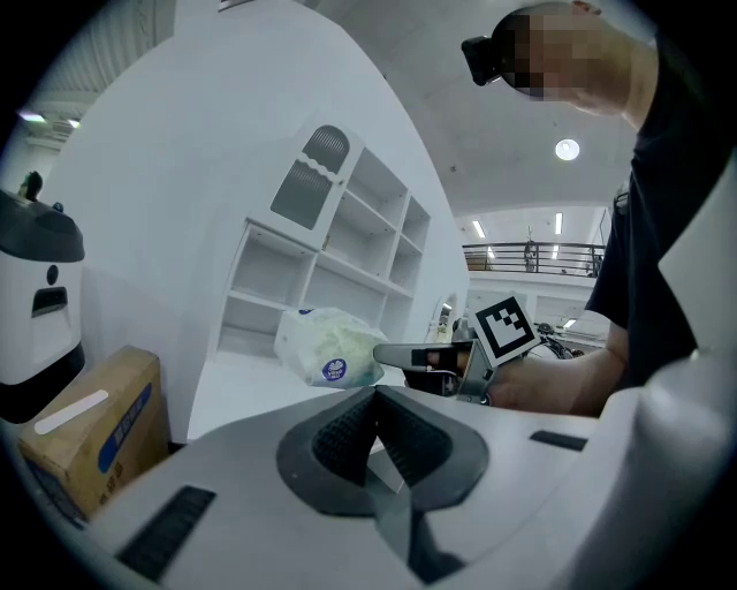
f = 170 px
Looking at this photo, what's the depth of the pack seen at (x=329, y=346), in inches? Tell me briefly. The pack seen at (x=329, y=346) appears at a camera distance of 7 inches.
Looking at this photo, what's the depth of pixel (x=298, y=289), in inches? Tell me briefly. Pixel (x=298, y=289) appears at a camera distance of 27 inches.
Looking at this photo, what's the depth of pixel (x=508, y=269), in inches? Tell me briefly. Pixel (x=508, y=269) appears at a camera distance of 151 inches.
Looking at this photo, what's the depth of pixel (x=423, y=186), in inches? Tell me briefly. Pixel (x=423, y=186) appears at a camera distance of 57 inches.
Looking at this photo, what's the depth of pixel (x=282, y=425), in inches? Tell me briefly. Pixel (x=282, y=425) appears at a camera distance of 2 inches.
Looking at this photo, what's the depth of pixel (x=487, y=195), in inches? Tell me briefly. Pixel (x=487, y=195) appears at a camera distance of 155 inches.
